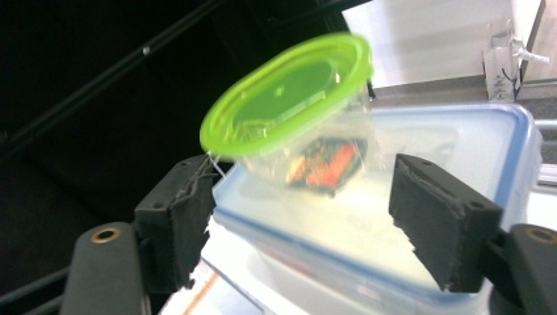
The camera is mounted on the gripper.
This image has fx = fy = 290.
[INFO] distance between the surface at 389,66 and the surface at 464,222: 1.844 m.
[INFO] distance between the surface at 396,114 and the surface at 489,59: 1.447 m.
[INFO] distance between the surface at 393,232 and the surface at 104,121: 1.142 m.
[INFO] range to the surface at 396,114: 0.197 m.
[INFO] the surface at 104,121 camera range: 1.031 m.
[INFO] the surface at 15,240 distance to camera: 0.910 m.
[INFO] range to the surface at 393,232: 0.133 m.
[INFO] camera range to the surface at 489,59: 1.277 m.
